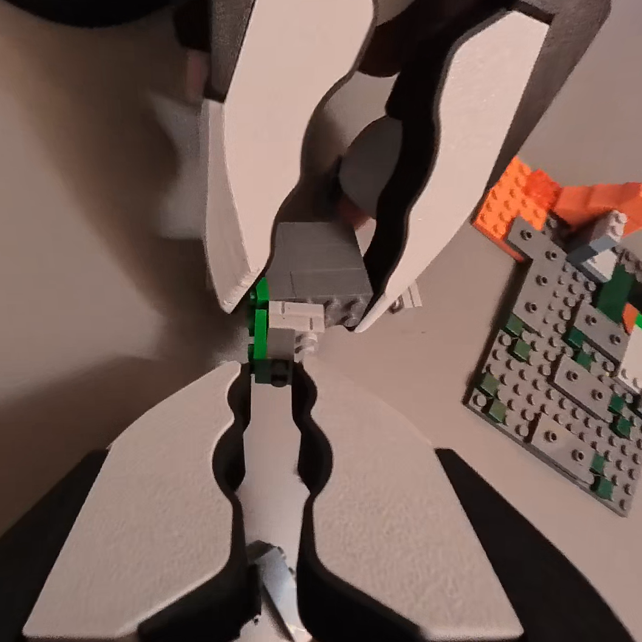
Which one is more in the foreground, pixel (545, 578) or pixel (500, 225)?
pixel (545, 578)
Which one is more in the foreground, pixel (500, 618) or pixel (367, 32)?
pixel (500, 618)
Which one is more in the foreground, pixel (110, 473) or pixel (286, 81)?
pixel (110, 473)
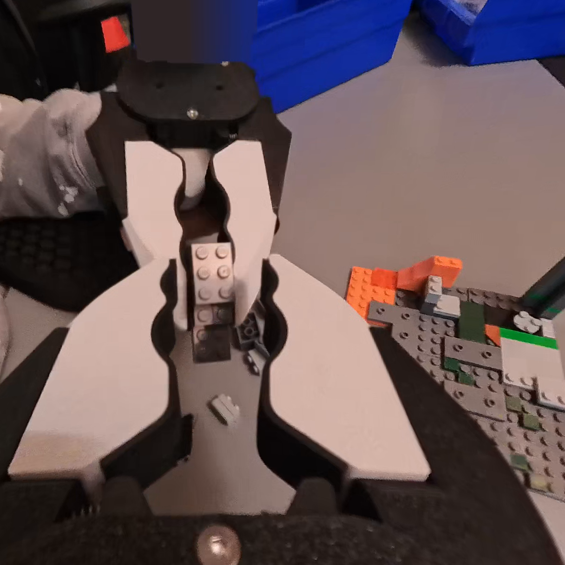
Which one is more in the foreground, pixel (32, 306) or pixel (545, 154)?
pixel (32, 306)
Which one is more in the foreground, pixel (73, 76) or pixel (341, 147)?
pixel (341, 147)
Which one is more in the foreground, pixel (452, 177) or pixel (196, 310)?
pixel (196, 310)
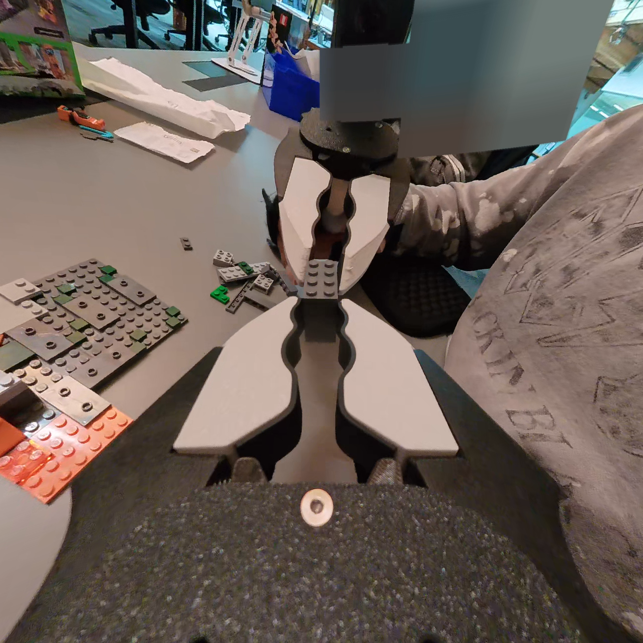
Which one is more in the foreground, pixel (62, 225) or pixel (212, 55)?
pixel (62, 225)
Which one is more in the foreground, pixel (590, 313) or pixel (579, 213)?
pixel (590, 313)
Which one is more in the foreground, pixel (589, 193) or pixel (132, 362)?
pixel (132, 362)
